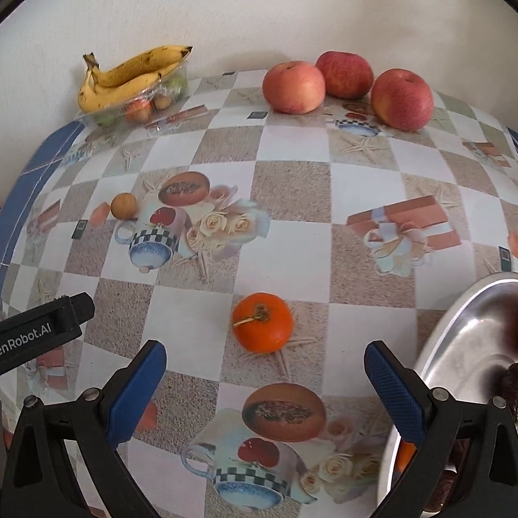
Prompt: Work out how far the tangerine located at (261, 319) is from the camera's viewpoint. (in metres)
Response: 0.13 metres.

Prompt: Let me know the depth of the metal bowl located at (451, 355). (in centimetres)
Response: 13 centimetres.

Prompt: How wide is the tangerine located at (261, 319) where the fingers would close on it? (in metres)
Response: 0.04 metres.

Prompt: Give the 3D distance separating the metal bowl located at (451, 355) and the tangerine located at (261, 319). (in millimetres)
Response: 145 millimetres.

